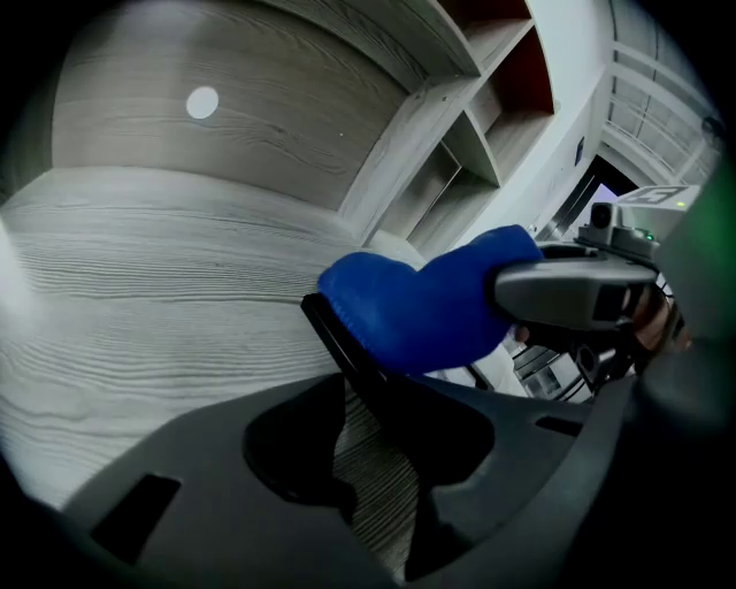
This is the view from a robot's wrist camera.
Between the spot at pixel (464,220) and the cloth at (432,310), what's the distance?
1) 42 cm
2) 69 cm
1
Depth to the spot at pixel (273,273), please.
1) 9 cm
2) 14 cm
2
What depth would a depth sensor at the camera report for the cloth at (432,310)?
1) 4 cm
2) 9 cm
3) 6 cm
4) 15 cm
2
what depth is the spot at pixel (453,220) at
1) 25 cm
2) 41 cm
2
